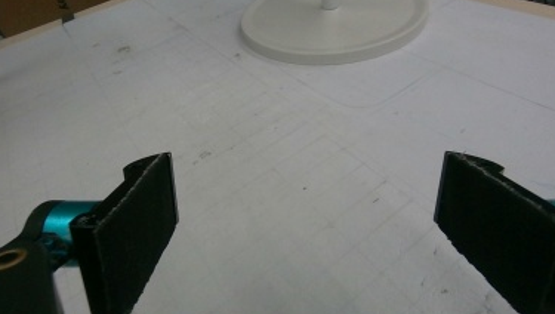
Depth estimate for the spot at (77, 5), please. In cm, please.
About 114.2cm.
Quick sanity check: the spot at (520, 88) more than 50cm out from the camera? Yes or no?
No.
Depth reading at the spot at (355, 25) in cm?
About 32.5cm.
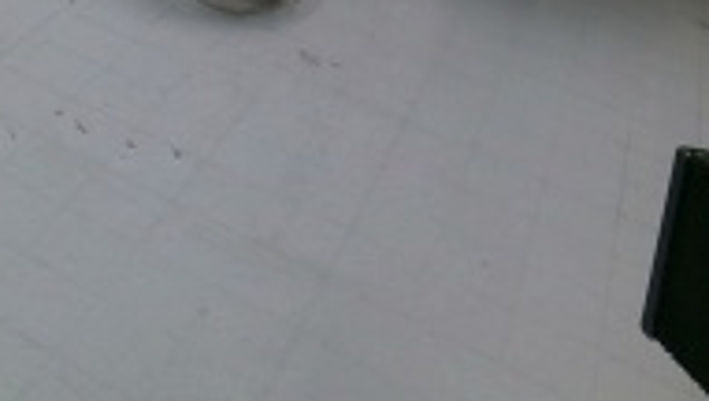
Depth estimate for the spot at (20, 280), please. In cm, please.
About 18.8cm.
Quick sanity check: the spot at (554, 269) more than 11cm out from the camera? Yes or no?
Yes.
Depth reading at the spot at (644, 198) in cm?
About 29.0cm.
